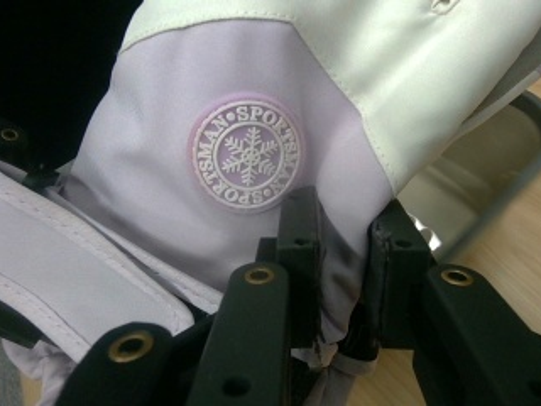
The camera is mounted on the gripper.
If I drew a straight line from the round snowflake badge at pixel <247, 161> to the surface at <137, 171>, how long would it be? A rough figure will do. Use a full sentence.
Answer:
The real-world distance between the round snowflake badge at pixel <247, 161> and the surface at <137, 171> is approximately 0.03 metres.
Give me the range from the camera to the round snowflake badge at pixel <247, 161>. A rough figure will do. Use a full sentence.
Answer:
Looking through the camera, the round snowflake badge at pixel <247, 161> is about 0.10 metres away.
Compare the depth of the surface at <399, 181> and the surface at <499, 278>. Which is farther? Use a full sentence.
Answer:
In terms of distance to the camera, between the surface at <399, 181> and the surface at <499, 278> the larger belongs to the surface at <499, 278>.
